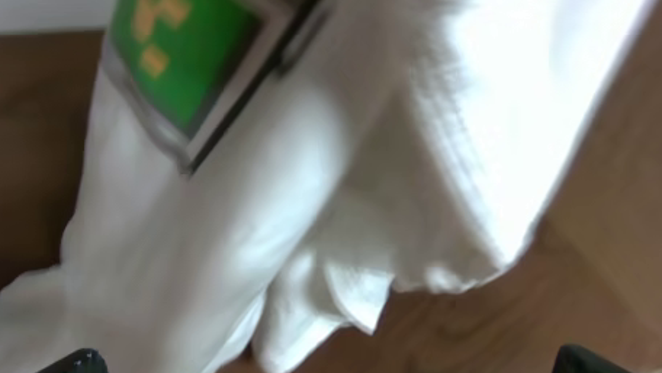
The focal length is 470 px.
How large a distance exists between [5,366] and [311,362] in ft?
0.827

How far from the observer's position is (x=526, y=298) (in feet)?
2.211

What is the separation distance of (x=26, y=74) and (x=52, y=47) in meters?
0.057

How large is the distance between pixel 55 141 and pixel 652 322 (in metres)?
0.891

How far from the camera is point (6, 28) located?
1.657 ft

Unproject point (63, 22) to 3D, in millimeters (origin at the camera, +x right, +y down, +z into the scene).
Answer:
(-312, -191, 545)

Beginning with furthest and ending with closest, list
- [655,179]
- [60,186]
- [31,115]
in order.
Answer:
[655,179] → [31,115] → [60,186]

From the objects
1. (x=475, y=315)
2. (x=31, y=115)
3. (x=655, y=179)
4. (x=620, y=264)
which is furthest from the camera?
(x=620, y=264)

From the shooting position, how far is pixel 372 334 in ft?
1.655

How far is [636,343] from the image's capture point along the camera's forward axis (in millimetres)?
740

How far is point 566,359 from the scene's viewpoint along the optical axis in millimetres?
89

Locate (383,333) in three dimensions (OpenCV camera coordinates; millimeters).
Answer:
(58, 161, 514)

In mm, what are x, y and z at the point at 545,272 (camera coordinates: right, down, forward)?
(335, 134, 739)

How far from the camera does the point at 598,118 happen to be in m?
0.735

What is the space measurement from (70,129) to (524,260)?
25.34 inches

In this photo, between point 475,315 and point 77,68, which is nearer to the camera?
point 77,68

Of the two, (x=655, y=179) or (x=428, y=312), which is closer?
(x=428, y=312)

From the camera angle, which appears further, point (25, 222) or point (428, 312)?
point (428, 312)

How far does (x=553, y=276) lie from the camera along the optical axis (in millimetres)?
742

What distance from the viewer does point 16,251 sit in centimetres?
37.9

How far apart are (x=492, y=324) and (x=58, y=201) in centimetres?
52.1

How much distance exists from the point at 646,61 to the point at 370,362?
0.575m

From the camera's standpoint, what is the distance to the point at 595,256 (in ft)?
2.598
